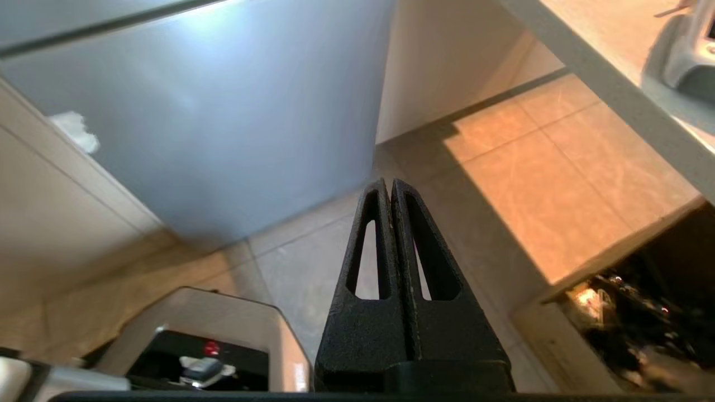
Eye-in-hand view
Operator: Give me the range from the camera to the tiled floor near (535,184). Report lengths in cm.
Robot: approx. 128.9 cm
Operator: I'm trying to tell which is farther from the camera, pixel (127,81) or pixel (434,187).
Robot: pixel (434,187)
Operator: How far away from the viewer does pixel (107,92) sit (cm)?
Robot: approx. 55.6 cm
